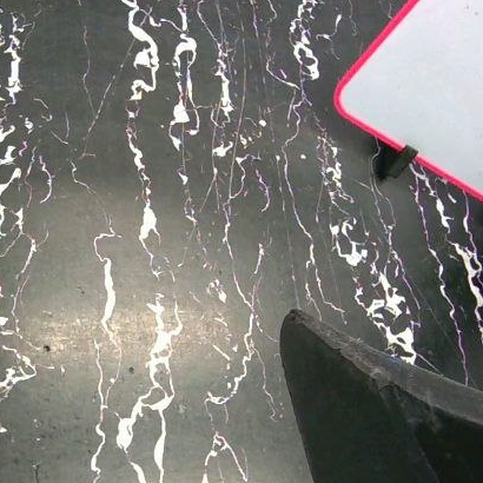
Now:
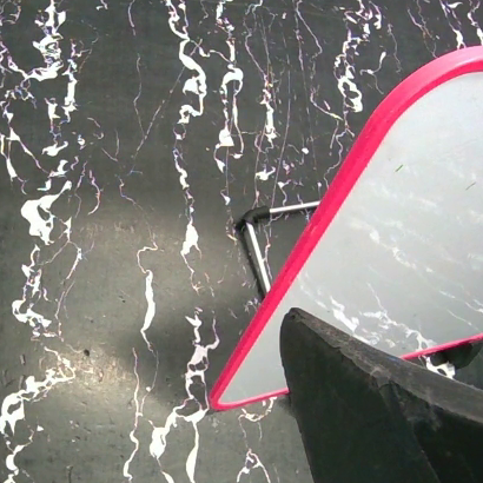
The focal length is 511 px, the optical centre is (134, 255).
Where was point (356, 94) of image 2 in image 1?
[312, 61]
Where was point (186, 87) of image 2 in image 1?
[137, 61]
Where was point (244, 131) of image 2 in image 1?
[199, 105]
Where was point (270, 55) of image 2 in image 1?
[223, 23]
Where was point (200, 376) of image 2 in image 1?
[165, 363]
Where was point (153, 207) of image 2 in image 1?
[108, 192]
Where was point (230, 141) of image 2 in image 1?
[185, 117]
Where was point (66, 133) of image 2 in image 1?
[12, 117]
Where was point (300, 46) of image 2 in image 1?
[255, 11]
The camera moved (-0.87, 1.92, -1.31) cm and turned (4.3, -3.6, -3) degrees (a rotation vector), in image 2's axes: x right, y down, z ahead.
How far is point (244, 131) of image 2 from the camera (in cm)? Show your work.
Match in image 1: (199, 105)
Lens distortion: small
Corrected for the turn = (199, 105) rotated by (-4.3, 3.6, 3) degrees = (237, 149)
Shift in y = 149 - 131 = 18 px
Pixels from centre = 149 - 255 = -106 px
Depth = (focal length * move down - pixels from centre * move ahead) / shift = (511 * 1.92 - (-106) * (-1.31)) / 18 = (981.12 - 138.86) / 18 = 842.26 / 18 = 46.8 cm
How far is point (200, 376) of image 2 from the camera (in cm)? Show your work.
Match in image 1: (165, 363)
Lens distortion: small
Corrected for the turn = (165, 363) rotated by (-4.3, 3.6, 3) degrees = (191, 407)
Shift in y = 407 - 376 = 31 px
Pixels from centre = 407 - 255 = 152 px
Depth = (focal length * move down - pixels from centre * move ahead) / shift = (511 * 1.92 - 152 * (-1.31)) / 31 = (981.12 - (-199.12)) / 31 = 1180.24 / 31 = 38.1 cm
